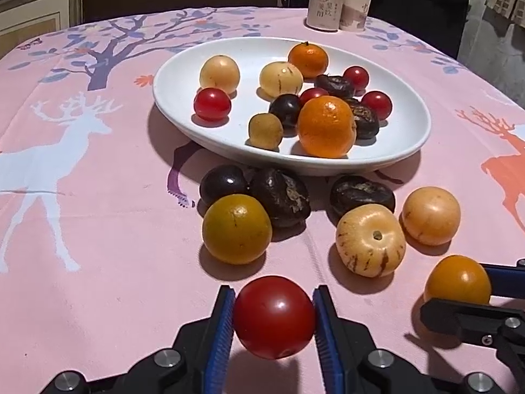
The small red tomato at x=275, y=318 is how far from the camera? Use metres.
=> Approximately 0.104 metres.
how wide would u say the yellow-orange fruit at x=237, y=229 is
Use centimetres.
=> Approximately 3.6 centimetres.
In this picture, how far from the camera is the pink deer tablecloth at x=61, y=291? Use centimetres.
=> Approximately 15.2 centimetres.
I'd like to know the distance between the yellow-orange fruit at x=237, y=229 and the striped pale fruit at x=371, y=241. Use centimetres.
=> Approximately 6.9 centimetres.
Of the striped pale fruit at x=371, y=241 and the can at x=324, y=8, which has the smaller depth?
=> The striped pale fruit.
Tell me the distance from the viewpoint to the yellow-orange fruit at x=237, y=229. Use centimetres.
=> Approximately 16.5 centimetres.
